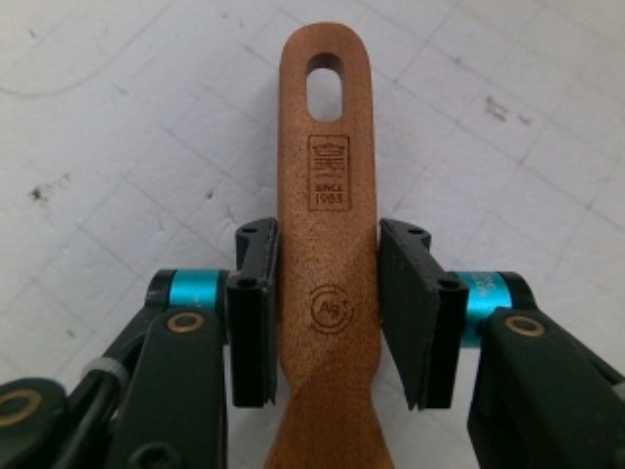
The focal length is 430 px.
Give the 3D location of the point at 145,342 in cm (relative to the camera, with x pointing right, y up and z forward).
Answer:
(-2.5, -1.6, 6.3)

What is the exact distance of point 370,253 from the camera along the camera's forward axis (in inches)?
3.74

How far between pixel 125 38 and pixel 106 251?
74 millimetres

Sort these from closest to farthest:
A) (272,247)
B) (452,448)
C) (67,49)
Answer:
1. (272,247)
2. (452,448)
3. (67,49)

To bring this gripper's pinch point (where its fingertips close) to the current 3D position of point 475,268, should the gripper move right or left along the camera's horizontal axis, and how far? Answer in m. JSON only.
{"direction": "right", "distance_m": 0.045}

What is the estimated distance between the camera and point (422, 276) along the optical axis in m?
0.075

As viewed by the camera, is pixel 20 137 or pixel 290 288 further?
pixel 20 137

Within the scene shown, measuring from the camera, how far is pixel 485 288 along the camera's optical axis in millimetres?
80

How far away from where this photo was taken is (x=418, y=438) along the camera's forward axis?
11.4 centimetres

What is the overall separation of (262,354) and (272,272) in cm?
1.5

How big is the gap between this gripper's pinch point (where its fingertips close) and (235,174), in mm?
40

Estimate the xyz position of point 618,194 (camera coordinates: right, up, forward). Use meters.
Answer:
(0.094, 0.012, 0.136)

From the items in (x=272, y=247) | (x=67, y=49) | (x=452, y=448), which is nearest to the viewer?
(x=272, y=247)

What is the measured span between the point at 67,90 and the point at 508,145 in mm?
144

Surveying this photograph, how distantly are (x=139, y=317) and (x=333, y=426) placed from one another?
0.044 meters

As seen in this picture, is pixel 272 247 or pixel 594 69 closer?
pixel 272 247

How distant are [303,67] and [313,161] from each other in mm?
23

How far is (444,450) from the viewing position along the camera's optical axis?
0.114 m

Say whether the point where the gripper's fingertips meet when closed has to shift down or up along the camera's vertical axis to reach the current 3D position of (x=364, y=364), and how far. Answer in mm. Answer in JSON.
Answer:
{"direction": "down", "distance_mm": 20}

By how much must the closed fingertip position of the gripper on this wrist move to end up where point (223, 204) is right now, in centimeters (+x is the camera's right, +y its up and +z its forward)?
(-3.0, 1.7, 1.3)

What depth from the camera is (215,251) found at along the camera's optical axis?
0.404 feet

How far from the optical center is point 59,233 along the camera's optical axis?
12.1 cm

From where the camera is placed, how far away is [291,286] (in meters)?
0.092

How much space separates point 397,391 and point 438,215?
0.172 feet

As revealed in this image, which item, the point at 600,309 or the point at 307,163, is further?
the point at 600,309

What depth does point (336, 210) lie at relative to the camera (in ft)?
0.312

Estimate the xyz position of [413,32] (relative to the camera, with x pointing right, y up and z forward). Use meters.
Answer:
(0.034, 0.069, 0.147)
